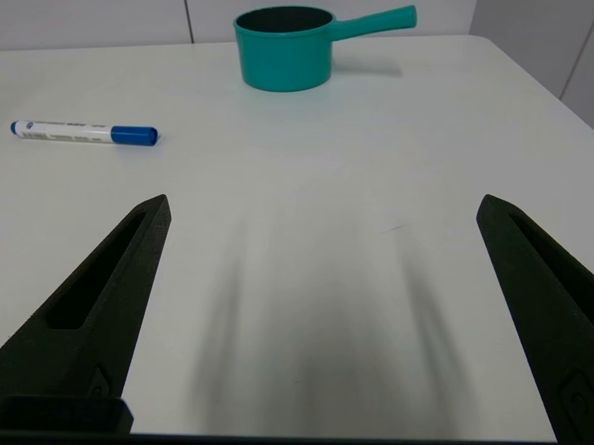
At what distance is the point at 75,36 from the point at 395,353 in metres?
0.613

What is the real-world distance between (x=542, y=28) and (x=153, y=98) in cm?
49.6

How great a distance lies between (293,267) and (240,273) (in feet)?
0.109

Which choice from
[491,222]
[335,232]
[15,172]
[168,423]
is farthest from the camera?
[15,172]

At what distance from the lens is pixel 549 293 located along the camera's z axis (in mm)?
96

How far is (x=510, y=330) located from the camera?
21.7cm

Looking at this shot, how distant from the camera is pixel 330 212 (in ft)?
0.951

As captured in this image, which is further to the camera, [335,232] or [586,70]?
[586,70]

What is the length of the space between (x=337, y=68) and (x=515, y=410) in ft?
1.376

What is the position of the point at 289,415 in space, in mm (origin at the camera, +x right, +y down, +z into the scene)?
(-4, 89, 183)

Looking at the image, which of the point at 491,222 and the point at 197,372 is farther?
the point at 197,372

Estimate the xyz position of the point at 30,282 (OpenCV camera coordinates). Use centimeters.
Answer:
(-16.7, 3.8, 24.2)

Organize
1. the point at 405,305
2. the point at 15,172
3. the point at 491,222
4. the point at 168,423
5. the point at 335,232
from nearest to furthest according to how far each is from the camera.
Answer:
1. the point at 491,222
2. the point at 168,423
3. the point at 405,305
4. the point at 335,232
5. the point at 15,172

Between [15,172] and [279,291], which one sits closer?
[279,291]

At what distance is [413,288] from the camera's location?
23.8 centimetres

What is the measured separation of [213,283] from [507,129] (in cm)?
30.9

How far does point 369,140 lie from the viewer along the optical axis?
36.5 cm

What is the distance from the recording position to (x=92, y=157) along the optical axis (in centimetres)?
34.7

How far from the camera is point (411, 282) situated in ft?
0.794

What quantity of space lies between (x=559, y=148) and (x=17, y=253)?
43.6 centimetres

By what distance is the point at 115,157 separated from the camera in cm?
34.7

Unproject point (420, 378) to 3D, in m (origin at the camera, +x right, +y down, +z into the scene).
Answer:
(0.060, 0.077, 0.197)

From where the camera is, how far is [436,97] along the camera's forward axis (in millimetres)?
430
